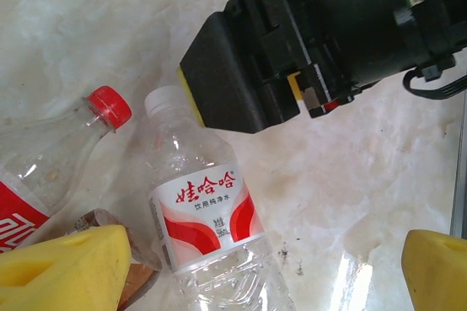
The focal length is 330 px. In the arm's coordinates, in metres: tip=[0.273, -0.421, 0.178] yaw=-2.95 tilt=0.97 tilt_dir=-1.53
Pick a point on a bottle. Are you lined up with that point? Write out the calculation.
Bottle: at (214, 244)
Going straight down, the gripper lands at: (227, 272)
Gap right in the image ≈ -0.009 m
Gap up in the image ≈ 0.014 m
Image right, in the arm's axes = (cos(yaw), sin(yaw)) = (cos(-2.95), sin(-2.95)) = (-0.982, -0.190)
Image up, in the arm's axes = (-sin(yaw), cos(yaw)) = (0.190, -0.982)
Move = gap right · image right + gap up · image up = -0.009 · (-0.982, -0.190) + 0.014 · (0.190, -0.982) = (0.011, -0.012) m
Target = tip + move = (0.273, -0.421) + (0.011, -0.012) = (0.284, -0.433) m
Distance to move = √(0.011² + (-0.012)²) = 0.016 m
Lined up (within 0.02 m)? 0.016 < 0.02, so yes
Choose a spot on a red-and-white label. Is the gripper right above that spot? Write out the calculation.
Red-and-white label: at (203, 209)
Going straight down, the gripper lands at: (227, 272)
Gap right in the image ≈ -0.016 m
Gap up in the image ≈ 0.033 m
Image right, in the arm's axes = (cos(yaw), sin(yaw)) = (cos(-2.95), sin(-2.95)) = (-0.982, -0.190)
Image up, in the arm's axes = (-sin(yaw), cos(yaw)) = (0.190, -0.982)
Move = gap right · image right + gap up · image up = -0.016 · (-0.982, -0.190) + 0.033 · (0.190, -0.982) = (0.022, -0.029) m
Target = tip + move = (0.273, -0.421) + (0.022, -0.029) = (0.295, -0.450) m
Distance to move = √(0.022² + (-0.029)²) = 0.036 m
Lined up (within 0.02 m)? 0.036 ≥ 0.02, so no
